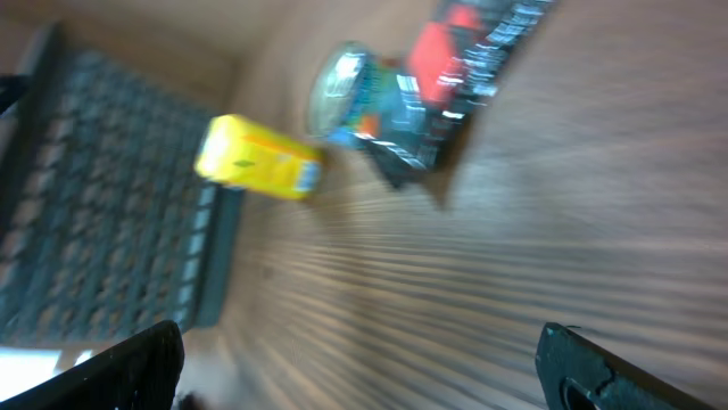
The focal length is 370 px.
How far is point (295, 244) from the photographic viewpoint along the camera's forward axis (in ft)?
1.126

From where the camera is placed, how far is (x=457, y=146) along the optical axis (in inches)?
7.57

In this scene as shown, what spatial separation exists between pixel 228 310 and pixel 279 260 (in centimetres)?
16.4

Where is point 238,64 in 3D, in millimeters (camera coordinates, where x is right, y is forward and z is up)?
(-328, 987, 374)

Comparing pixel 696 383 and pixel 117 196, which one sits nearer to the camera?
pixel 696 383

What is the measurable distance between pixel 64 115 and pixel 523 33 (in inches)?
20.45

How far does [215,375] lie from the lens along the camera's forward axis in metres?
0.455

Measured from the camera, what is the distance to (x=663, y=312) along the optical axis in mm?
104

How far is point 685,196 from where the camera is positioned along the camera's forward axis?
106 millimetres

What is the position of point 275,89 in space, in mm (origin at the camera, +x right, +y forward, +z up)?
(-128, 556, 173)

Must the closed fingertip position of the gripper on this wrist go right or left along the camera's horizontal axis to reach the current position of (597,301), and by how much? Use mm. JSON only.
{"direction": "right", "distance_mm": 77}

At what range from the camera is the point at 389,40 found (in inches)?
11.23

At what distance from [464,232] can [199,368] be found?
1.649ft

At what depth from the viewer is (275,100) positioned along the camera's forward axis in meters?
0.540

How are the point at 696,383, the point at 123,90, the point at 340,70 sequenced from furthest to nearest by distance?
the point at 123,90 > the point at 340,70 > the point at 696,383

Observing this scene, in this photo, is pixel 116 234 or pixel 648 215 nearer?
pixel 648 215

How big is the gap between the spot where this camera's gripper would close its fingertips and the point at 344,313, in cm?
15.4

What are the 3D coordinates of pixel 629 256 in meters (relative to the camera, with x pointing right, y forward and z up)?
(0.084, 0.114, -0.017)

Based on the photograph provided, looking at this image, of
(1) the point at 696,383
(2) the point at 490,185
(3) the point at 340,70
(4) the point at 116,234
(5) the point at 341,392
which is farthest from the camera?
(4) the point at 116,234

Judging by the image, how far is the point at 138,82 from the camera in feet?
1.687

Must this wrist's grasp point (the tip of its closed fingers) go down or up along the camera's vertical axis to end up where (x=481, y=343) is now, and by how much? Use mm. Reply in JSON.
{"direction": "down", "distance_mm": 22}

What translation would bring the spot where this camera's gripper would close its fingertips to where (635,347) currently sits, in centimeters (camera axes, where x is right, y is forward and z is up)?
(8.1, 1.2, -0.7)

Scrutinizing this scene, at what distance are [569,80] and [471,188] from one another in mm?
60

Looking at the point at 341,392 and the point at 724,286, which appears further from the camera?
the point at 341,392

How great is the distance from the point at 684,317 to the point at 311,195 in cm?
27.8

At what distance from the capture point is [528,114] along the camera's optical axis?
0.524ft

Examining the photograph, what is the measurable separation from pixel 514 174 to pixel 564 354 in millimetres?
91
